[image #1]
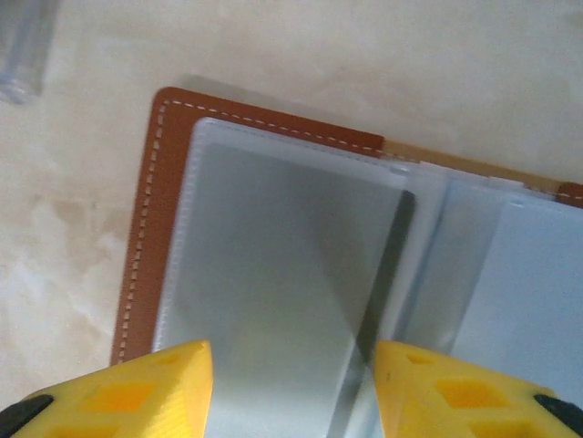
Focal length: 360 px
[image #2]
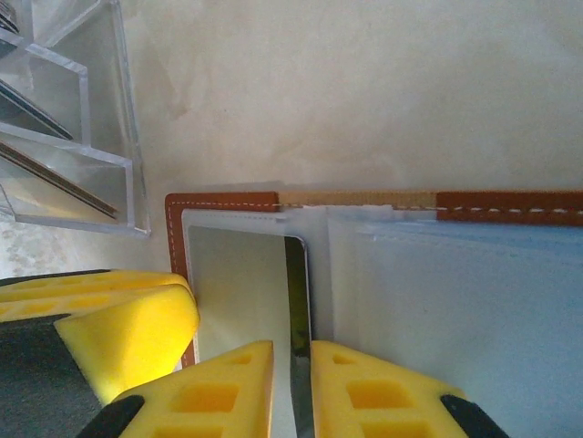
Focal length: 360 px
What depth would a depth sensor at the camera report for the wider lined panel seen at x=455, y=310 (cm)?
7.0

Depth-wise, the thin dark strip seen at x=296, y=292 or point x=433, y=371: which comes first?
point x=433, y=371

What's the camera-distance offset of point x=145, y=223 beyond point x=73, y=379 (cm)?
7.0

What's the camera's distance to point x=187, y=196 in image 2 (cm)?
12.8

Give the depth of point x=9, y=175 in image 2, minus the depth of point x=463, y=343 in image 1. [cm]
3.6

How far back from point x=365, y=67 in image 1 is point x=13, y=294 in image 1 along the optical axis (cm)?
2.2

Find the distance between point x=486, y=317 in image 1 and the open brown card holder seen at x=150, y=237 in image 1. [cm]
8.8

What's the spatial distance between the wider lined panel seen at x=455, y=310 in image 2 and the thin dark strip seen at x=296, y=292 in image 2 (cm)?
4.0

